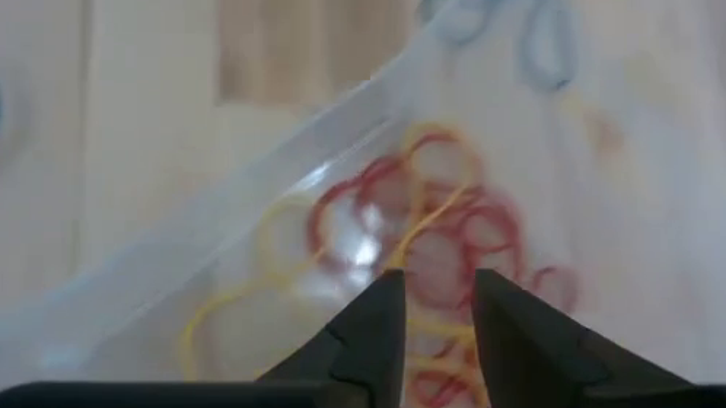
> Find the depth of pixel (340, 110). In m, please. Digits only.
0.203
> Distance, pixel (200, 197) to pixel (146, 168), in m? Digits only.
0.021
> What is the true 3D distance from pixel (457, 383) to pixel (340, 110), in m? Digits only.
0.122
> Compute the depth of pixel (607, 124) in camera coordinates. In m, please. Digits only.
0.242
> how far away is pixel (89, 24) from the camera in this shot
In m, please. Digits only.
0.184
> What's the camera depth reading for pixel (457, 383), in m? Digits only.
0.184
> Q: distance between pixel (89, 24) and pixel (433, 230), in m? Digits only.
0.154
